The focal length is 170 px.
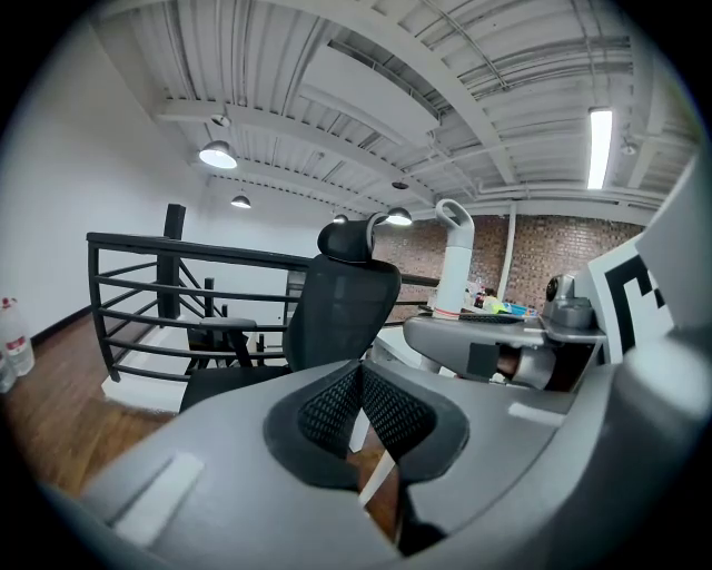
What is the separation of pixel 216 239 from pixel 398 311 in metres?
5.816

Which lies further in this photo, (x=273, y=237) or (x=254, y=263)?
(x=273, y=237)

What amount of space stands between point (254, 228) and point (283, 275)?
178.5 cm

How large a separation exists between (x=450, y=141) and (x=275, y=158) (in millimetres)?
3548

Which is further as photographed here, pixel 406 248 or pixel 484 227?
pixel 406 248

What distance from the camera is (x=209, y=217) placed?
3.926 metres

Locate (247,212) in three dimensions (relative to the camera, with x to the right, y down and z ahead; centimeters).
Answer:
(-346.1, -219.1, 453.6)

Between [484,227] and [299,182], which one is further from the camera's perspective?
[299,182]

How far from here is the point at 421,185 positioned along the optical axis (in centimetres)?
340.1

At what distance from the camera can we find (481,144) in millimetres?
1669

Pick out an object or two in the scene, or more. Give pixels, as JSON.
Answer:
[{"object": "handle", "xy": [455, 263]}]

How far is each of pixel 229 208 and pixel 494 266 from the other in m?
6.968

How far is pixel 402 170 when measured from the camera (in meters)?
3.053

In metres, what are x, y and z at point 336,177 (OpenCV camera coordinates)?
(-0.534, -2.689, 3.926)

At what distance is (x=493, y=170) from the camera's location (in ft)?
6.880

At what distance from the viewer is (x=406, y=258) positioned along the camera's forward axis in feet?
15.027

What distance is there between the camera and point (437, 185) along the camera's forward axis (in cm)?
329.7

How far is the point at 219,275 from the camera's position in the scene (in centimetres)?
412.8
